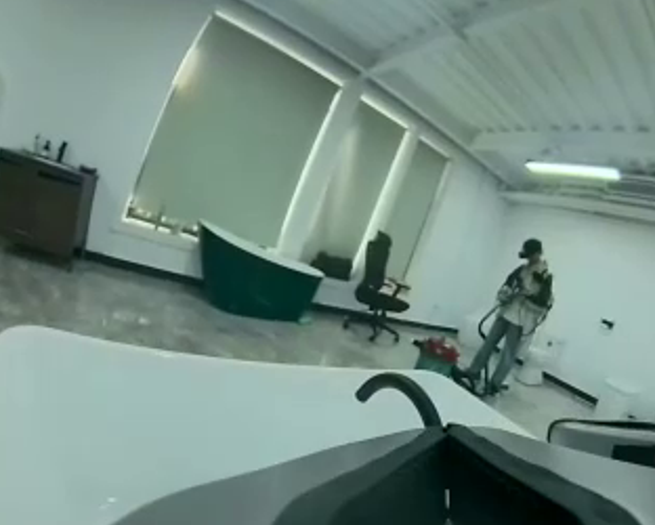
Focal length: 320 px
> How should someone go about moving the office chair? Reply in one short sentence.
Hold it by the backrest and roll it slowly on its casters.
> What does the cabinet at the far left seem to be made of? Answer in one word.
Wood
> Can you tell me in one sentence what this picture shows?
A tilted view of a bright white room with a dark green freestanding bathtub, a black office chair by covered windows, a dark cabinet on the left, and a person in a dark cap standing on the right, with a white surface and a curved black object in the foreground.
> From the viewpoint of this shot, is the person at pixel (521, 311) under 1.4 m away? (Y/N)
N
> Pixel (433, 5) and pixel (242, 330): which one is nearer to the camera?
pixel (433, 5)
